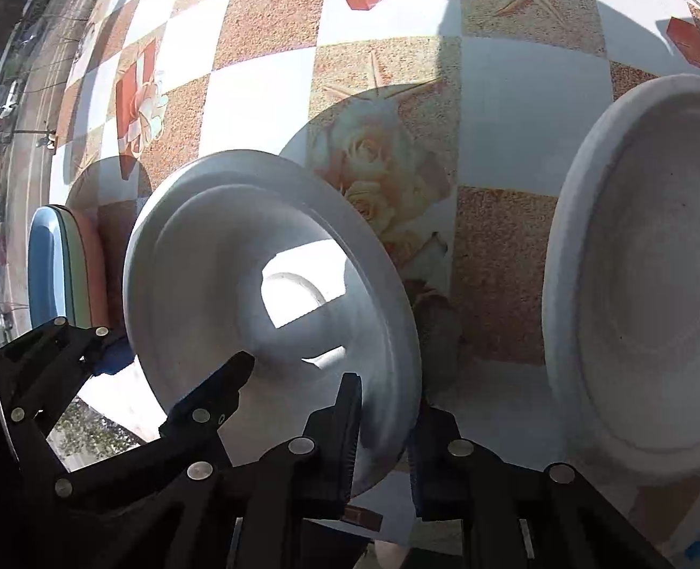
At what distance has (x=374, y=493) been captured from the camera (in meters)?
0.173

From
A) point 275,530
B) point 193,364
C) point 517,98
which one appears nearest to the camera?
point 275,530

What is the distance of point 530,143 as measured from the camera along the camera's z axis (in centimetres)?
11.2

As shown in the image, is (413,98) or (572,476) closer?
(572,476)

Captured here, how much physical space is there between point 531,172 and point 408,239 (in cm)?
6.0

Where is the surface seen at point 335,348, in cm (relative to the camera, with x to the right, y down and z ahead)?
(-0.7, 2.8, 14.3)

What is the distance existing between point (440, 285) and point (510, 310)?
32 millimetres

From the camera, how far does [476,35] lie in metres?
0.109

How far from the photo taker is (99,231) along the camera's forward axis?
21.8 cm

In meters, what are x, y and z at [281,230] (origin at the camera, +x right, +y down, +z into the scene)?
(-0.029, -0.023, 0.136)

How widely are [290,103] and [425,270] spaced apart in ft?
0.339

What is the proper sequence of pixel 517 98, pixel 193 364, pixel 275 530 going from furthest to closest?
pixel 193 364 > pixel 517 98 > pixel 275 530

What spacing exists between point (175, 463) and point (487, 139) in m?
0.171

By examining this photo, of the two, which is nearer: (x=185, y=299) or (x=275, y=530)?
(x=275, y=530)

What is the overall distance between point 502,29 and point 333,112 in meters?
0.089

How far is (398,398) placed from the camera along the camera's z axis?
0.296 feet

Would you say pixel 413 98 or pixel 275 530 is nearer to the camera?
pixel 275 530

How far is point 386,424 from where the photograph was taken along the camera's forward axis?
0.308 feet

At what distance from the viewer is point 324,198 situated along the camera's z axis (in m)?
0.087

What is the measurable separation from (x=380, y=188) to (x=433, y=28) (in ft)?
0.271

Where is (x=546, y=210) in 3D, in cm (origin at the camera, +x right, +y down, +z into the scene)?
(7.8, -3.1, 11.5)

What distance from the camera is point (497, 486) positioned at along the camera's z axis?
57 millimetres

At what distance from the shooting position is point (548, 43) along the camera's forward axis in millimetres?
98
